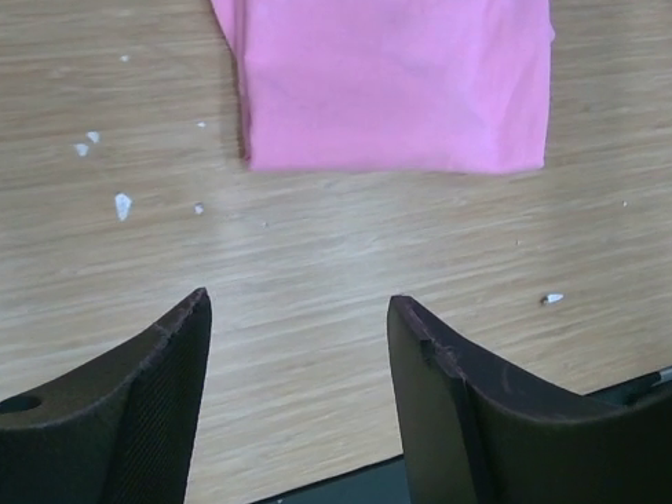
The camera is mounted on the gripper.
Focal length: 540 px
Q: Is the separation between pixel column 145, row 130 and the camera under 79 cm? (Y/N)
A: Y
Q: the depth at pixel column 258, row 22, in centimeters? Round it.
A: 31 cm
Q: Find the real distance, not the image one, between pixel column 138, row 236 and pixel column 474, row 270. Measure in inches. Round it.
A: 10 in
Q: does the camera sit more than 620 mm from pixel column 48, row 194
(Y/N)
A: N
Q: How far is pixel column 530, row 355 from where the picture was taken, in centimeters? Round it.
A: 46 cm
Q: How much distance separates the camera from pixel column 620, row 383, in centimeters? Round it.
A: 50 cm
